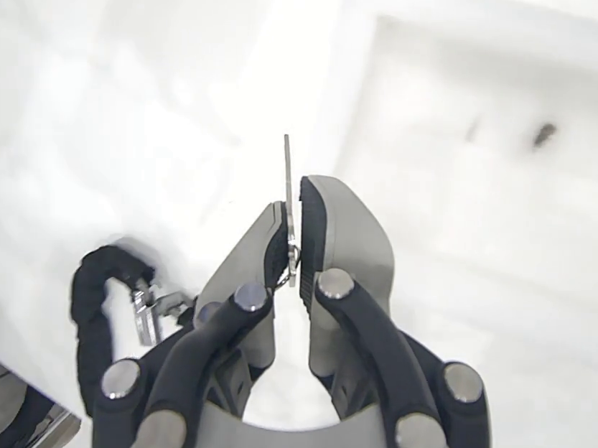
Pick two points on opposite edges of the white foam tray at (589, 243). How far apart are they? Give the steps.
True size: about 20.1 cm
Opposite edges: (477, 326), (585, 20)
Apparent size = sqrt((585 - 477)^2 + (326 - 20)^2) = 324 px
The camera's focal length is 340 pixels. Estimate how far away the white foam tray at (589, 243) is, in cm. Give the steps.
Depth = focal length * true size / apparent size = 340 * 20.1 / 324 = 21.1 cm
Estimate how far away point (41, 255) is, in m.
0.33
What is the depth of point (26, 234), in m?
0.33
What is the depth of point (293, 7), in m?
0.21
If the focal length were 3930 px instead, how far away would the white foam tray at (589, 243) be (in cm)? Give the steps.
Depth = focal length * true size / apparent size = 3930 * 20.1 / 324 = 243.8 cm
